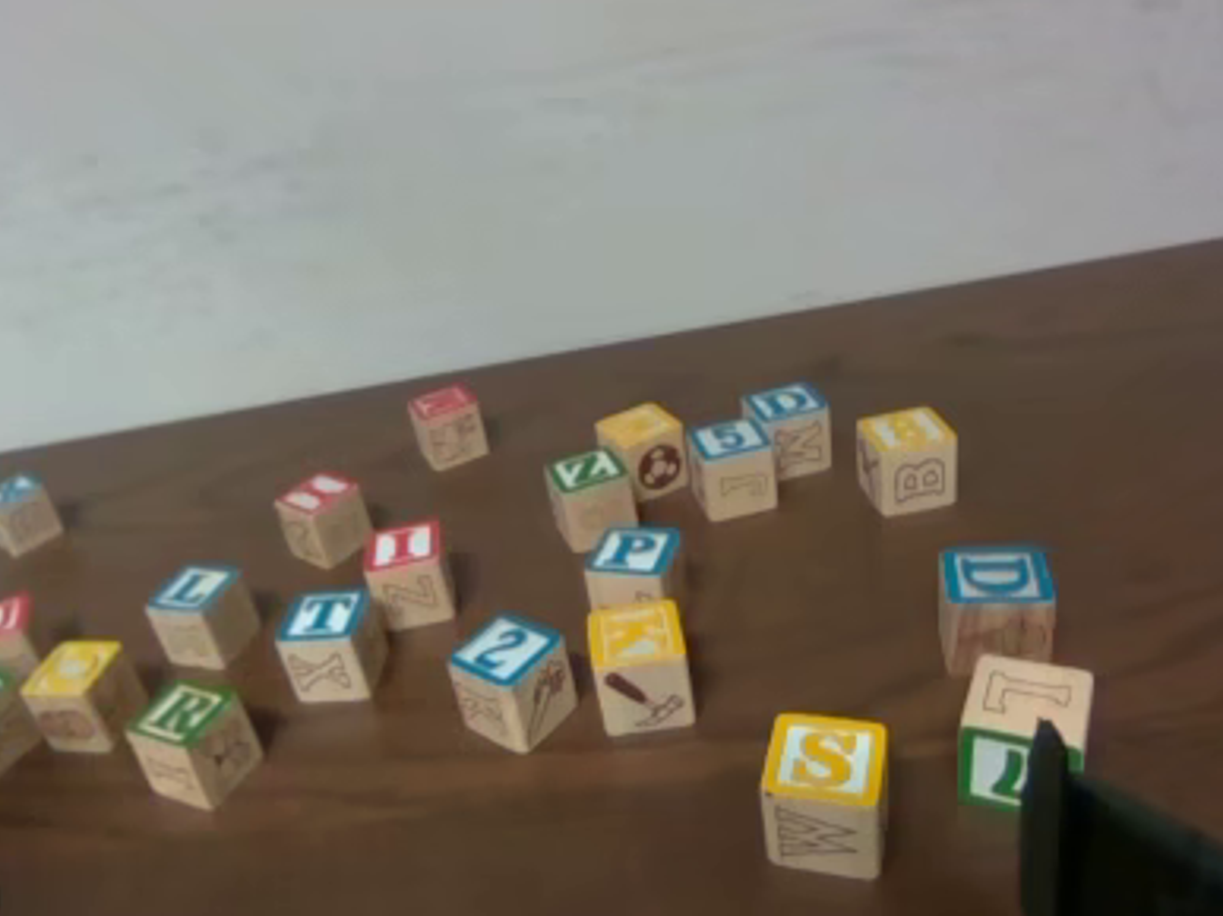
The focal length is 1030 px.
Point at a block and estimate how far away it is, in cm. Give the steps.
Location: (829, 753)
Opposite edges: (824, 718), (824, 873)
Size in the image = 873 - 718 = 155 px
True size ~ 4.1 cm
Distance = focal length * true size / size in the image = 1030 * 4.1 / 155 = 27.2 cm
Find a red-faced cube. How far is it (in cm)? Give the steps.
Location: (409, 576)
Opposite edges: (398, 528), (417, 624)
Size in the image = sqrt((417 - 398)**2 + (624 - 528)**2) = 98 px
True size ~ 3.9 cm
Distance = focal length * true size / size in the image = 1030 * 3.9 / 98 = 41.0 cm
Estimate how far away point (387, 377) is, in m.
0.637
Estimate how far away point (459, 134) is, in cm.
56.2
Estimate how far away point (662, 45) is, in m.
0.534
